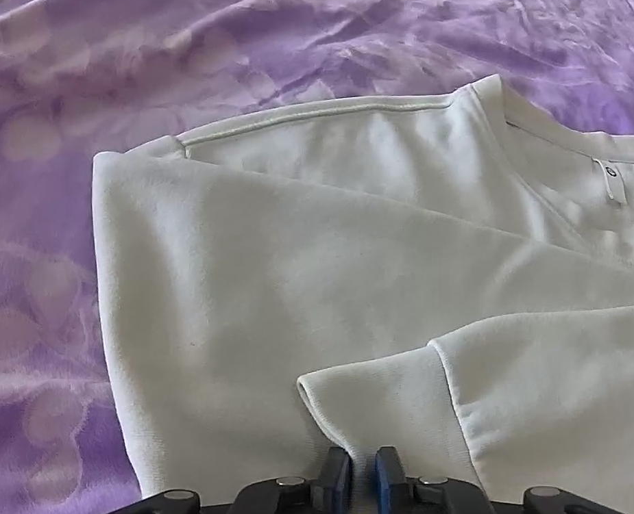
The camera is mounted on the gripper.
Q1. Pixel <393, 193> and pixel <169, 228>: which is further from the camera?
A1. Pixel <393, 193> lies farther out.

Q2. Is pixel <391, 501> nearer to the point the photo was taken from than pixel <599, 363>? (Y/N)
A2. Y

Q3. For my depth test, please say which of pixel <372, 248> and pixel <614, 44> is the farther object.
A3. The farther one is pixel <614, 44>.

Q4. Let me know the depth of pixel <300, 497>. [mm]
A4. Pixel <300, 497> sits about 99 mm away.

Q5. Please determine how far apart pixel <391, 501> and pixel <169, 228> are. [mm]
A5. Somewhere around 129 mm.

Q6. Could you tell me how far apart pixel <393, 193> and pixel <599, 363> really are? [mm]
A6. They're about 115 mm apart.

